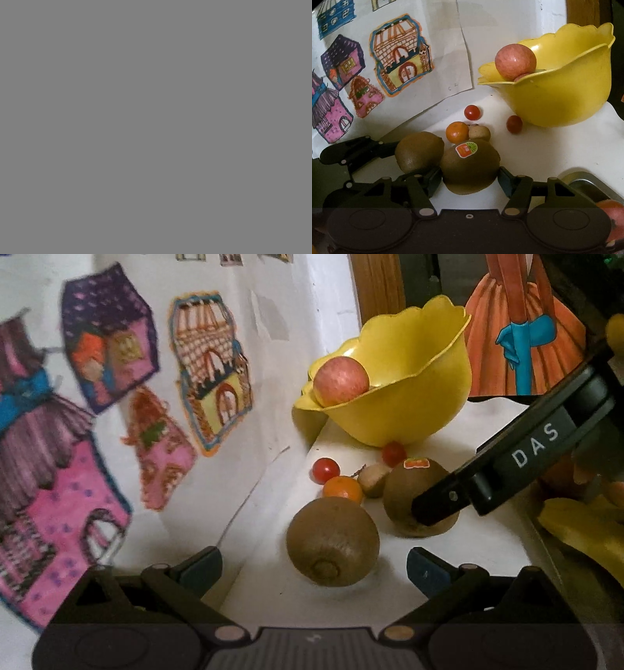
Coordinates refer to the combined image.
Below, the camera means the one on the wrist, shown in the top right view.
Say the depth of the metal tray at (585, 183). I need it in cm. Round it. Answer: 12 cm
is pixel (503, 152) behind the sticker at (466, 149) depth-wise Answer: yes
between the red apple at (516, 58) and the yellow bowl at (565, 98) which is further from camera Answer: the red apple
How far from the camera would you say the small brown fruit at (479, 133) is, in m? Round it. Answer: 0.19 m
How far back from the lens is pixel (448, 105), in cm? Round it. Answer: 25 cm
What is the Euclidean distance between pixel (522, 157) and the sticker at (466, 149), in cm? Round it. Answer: 9 cm
